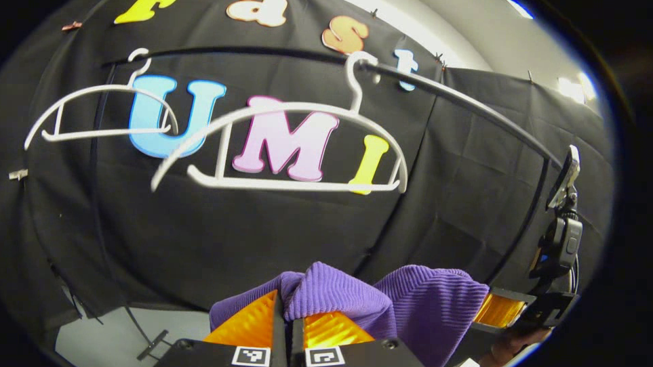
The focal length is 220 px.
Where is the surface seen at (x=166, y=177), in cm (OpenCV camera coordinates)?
(-50.3, -2.9, 55.0)

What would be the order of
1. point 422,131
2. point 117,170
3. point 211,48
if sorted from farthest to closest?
point 422,131
point 117,170
point 211,48

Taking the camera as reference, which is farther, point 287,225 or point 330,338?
point 287,225

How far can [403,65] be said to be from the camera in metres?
0.910

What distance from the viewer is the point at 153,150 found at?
1.710ft

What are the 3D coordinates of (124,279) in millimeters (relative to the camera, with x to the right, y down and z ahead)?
(-902, 506, 564)

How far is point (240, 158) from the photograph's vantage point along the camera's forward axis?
2.163 ft

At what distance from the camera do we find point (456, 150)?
0.878 metres

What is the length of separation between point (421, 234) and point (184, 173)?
1.112 meters

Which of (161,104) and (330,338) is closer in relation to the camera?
(330,338)

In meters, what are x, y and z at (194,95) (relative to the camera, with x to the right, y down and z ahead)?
(-0.403, -0.326, 0.539)

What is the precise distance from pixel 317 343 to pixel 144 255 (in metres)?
0.901

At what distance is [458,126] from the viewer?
2.733 ft

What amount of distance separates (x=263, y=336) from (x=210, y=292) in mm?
962

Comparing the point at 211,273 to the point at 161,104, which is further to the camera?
the point at 211,273

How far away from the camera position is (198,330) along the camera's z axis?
72.4 cm

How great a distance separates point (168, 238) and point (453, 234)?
3.881ft

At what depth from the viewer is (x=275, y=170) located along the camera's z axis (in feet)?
2.392

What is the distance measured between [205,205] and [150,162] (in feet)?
0.827

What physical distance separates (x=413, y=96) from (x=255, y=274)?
1.172 meters

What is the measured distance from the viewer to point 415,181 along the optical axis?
41.94 inches

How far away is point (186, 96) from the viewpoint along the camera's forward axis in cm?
52.8

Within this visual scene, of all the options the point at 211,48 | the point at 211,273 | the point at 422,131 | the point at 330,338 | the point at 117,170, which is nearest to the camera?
the point at 330,338
